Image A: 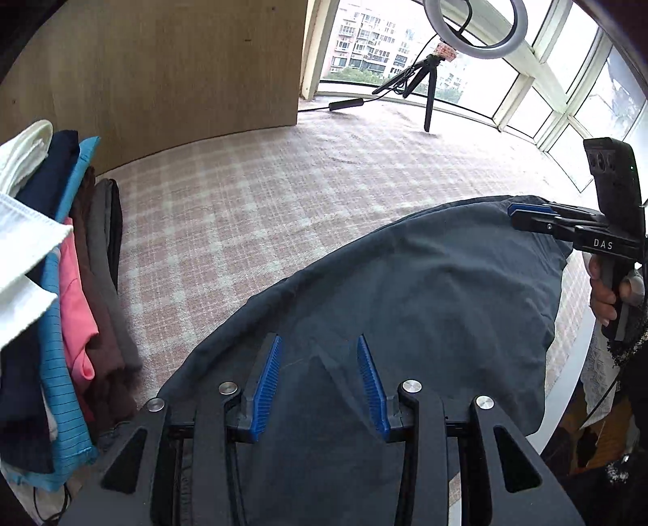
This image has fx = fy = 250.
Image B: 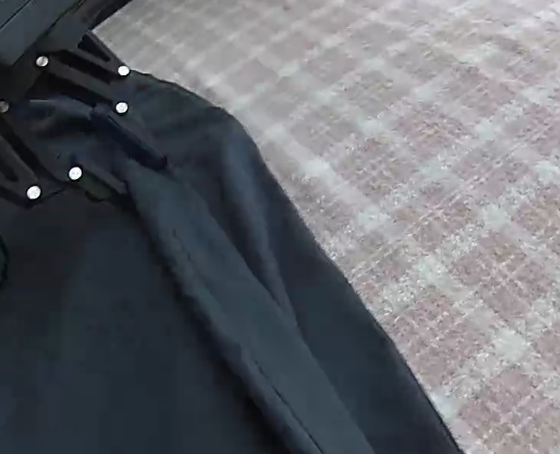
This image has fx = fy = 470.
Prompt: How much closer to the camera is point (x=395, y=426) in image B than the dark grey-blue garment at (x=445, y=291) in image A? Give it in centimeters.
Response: 8.1

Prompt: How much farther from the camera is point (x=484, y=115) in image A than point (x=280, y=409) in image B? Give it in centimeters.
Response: 54.7

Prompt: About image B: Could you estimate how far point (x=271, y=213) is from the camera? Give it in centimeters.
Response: 24.2

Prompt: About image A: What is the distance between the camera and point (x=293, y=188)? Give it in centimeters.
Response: 27.2

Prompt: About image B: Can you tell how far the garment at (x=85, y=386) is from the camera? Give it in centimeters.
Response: 22.4

